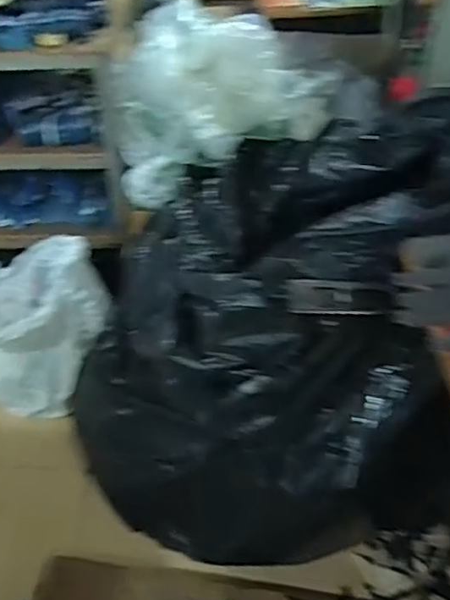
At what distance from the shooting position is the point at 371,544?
5.275ft

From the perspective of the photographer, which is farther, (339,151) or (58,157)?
(58,157)

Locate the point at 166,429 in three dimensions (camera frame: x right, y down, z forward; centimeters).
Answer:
(-13.1, 28.1, 133.9)

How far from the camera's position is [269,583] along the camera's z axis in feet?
4.692

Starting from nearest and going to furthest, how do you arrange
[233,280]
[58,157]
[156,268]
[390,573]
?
[233,280] → [156,268] → [390,573] → [58,157]

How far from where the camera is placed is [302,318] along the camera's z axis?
0.877 m

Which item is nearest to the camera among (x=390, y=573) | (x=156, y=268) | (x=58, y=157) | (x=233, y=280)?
(x=233, y=280)

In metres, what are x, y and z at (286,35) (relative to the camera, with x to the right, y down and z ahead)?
(0.174, -0.760, 1.708)

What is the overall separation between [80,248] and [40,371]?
48.1 centimetres

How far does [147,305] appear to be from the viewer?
144.3 cm

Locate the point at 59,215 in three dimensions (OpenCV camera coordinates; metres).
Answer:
(-0.527, -0.270, 1.877)

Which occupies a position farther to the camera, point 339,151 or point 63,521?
point 63,521

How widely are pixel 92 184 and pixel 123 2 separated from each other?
526 millimetres

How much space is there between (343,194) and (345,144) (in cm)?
11.2

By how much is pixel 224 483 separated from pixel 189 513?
0.578ft

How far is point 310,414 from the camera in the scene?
1.169 meters

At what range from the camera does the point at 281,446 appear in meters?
1.211

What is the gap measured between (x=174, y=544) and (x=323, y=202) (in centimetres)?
97.5

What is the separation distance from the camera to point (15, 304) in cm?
174.6

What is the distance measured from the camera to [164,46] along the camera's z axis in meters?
1.506

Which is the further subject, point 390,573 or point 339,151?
point 390,573

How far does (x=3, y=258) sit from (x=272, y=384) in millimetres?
1032

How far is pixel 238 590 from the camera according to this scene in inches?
55.10
